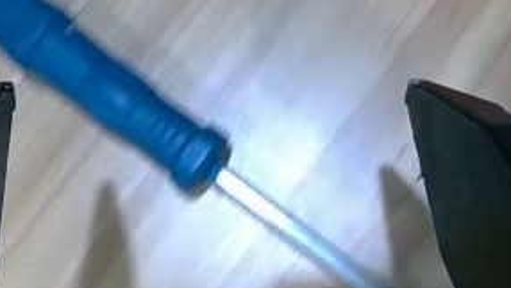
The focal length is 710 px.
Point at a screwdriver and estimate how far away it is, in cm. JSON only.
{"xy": [36, 33], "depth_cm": 19.2}
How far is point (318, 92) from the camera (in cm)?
20.9
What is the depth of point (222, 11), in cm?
22.1
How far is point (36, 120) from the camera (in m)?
0.223
